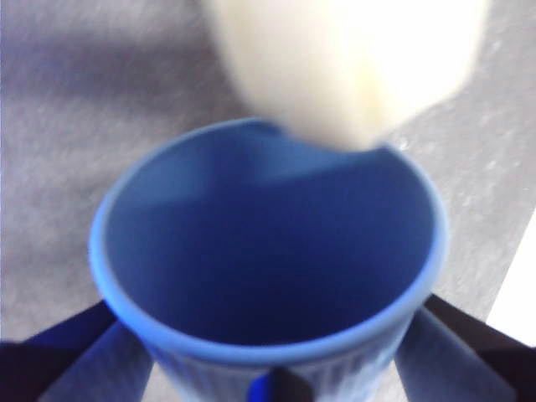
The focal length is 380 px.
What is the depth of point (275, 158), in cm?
11.7
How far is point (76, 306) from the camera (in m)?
0.17
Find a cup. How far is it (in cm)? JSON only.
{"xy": [268, 260], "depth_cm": 13.8}
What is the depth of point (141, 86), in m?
0.15
